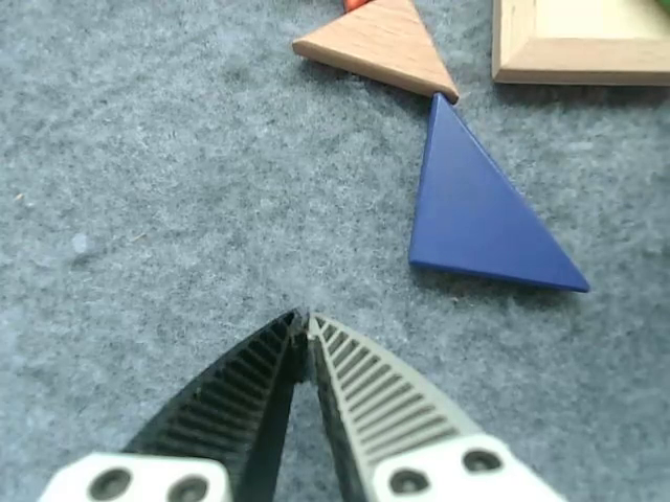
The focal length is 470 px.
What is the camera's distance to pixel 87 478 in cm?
7.1

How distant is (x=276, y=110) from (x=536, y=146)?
74 mm

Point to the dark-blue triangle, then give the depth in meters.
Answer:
[471, 225], 0.122 meters

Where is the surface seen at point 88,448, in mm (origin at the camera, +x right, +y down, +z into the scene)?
(-69, 56, 134)

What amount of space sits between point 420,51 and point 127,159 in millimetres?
89

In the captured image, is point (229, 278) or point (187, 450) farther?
point (229, 278)

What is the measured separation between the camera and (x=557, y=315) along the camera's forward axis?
129mm

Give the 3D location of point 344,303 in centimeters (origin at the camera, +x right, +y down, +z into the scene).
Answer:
(0.3, 1.5, 13.3)

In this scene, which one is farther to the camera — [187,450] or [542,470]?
[542,470]

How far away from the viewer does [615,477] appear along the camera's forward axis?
12.5 cm

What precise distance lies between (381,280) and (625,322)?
0.066 meters

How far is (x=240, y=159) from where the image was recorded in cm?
13.7

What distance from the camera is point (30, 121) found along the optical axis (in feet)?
0.465

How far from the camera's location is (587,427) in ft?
0.415

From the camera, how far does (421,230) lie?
12.3 centimetres

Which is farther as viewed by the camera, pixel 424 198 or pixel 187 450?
pixel 424 198

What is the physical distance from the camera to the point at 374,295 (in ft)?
0.435
